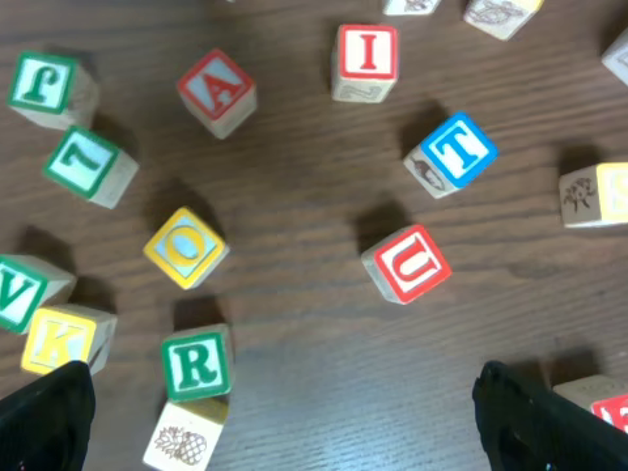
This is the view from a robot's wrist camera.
fingers to the pineapple-picture cube near (191, 420) how far
A rough figure will do.

12 centimetres

Determine whether the red-framed cube near (217, 89) is within 30 centimetres of the end-effector fingertips. True or false?

True

Which way is the yellow cube near (186, 247) from the gripper, left or right?

Left

